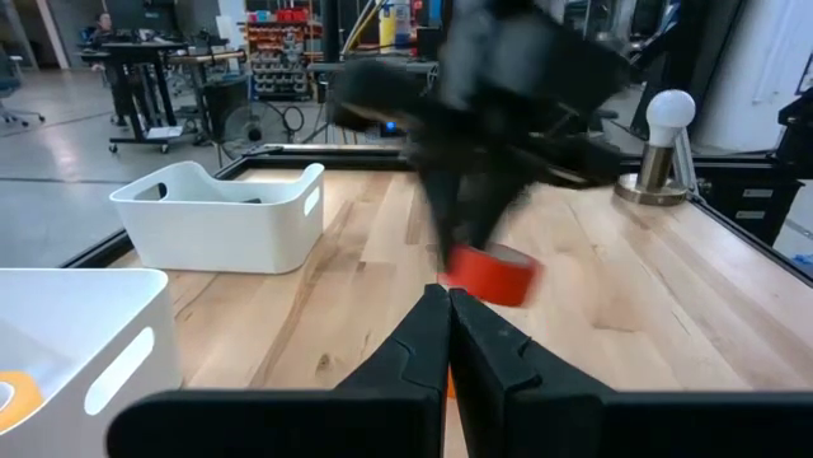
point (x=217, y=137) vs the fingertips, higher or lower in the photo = higher
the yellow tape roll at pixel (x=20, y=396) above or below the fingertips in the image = below
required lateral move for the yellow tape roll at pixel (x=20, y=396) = left
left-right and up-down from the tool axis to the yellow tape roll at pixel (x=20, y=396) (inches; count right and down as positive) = [-10, 5]
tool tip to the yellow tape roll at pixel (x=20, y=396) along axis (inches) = 4
